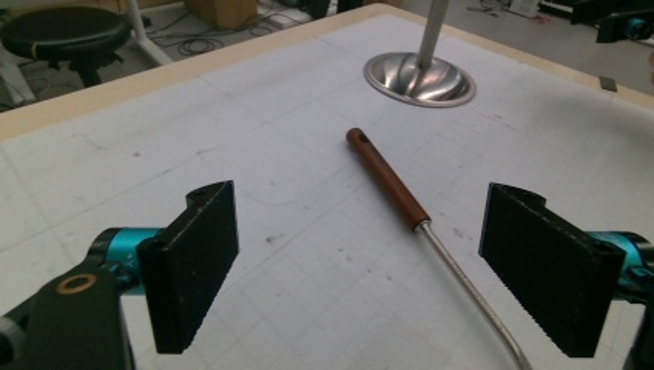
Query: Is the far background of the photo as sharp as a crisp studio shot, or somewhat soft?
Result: Somewhat soft
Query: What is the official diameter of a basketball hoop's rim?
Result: 18 inches (about 46 cm)
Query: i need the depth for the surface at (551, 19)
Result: 2881 millimeters.
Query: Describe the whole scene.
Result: A gripper with two black fingers and teal parts reaches over a table covered with a white, lightly marked surface. A utensil with a brown handle and a metal shaft lies on the table, and a shiny round metal piece with an upright rod is farther back. Beyond the table are a dark round stool, cables on the floor and a brown box.
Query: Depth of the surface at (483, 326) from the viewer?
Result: 208 millimeters.
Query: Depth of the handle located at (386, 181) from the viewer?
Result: 273 millimeters.
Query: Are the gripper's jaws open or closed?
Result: The gripper's jaws are open.
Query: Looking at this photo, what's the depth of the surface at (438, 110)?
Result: 391 millimeters.
